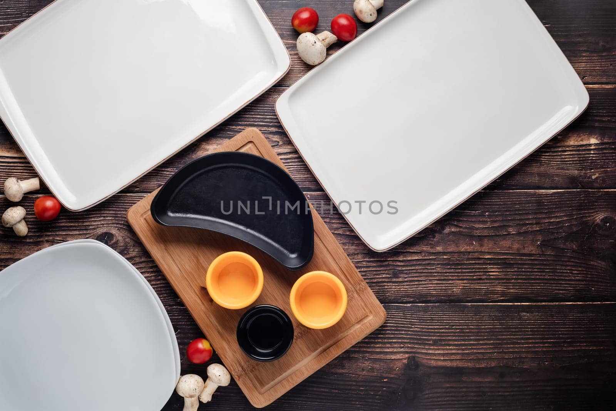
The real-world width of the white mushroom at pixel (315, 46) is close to 0.040 m.
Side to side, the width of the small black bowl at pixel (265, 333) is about 0.066 m.
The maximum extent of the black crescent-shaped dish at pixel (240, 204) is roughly 0.183 m.
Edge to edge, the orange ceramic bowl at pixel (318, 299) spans 0.066 m.
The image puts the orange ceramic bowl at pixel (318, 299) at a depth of 0.496 m.
